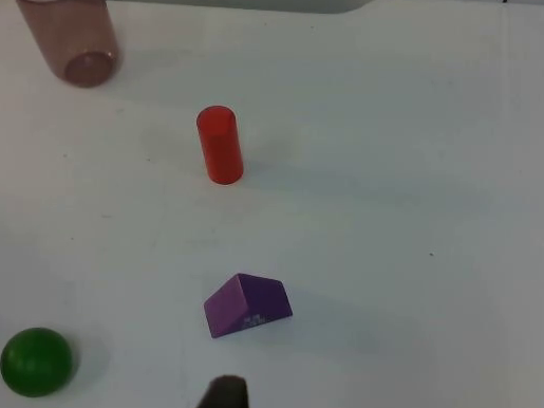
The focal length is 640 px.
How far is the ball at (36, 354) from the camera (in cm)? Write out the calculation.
Physical size ≈ 4.3 cm
Edge pixels: (36, 328), (36, 396)
Apparent size = 396 - 328 = 68 px
Depth = focal length * physical size / apparent size = 640 * 4.3 / 68 = 40.5 cm
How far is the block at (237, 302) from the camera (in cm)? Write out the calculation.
Physical size ≈ 5.8 cm
Edge pixels: (205, 311), (285, 289)
Apparent size = sqrt((285 - 205)^2 + (311 - 289)^2) = 83 px
Depth = focal length * physical size / apparent size = 640 * 5.8 / 83 = 44.7 cm
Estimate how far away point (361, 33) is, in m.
0.607
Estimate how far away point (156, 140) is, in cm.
54.8
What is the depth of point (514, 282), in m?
0.457
